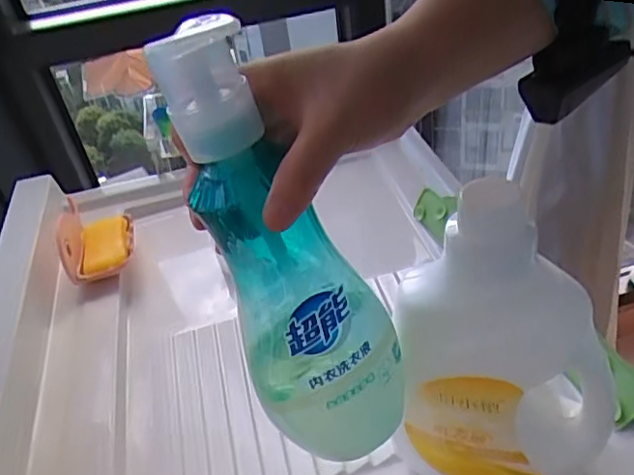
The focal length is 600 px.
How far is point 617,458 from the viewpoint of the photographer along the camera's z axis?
51.7 centimetres

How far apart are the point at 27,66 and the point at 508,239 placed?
2.821ft

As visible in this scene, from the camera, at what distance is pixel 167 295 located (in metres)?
1.221

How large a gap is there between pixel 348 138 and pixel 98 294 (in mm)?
575

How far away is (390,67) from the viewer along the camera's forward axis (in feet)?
1.037

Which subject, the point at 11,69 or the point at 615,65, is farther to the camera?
the point at 11,69

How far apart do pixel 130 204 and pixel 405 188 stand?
428mm

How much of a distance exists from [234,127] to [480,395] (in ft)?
0.830

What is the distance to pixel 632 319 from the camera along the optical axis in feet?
5.446

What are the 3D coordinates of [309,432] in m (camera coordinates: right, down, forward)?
(-0.005, 0.126, 0.388)

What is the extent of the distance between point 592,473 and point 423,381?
0.625 feet

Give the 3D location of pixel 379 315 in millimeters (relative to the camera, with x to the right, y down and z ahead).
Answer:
(40, 50, 388)

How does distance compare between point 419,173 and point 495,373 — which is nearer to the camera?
point 495,373

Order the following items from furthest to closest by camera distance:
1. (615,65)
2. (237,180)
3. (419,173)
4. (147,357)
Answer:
(419,173) → (147,357) → (615,65) → (237,180)

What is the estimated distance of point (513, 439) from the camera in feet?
1.469

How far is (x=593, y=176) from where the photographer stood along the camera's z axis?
43.85 inches

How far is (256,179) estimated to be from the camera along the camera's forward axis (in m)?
0.308

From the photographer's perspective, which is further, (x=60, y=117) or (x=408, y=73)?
(x=60, y=117)

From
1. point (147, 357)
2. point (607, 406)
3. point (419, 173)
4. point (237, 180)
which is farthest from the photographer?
point (419, 173)

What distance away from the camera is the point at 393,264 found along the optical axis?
1059mm

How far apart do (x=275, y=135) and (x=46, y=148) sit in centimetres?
79.6

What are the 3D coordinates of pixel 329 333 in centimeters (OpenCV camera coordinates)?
(0.7, 5.7, 35.8)

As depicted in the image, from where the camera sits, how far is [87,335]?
709mm
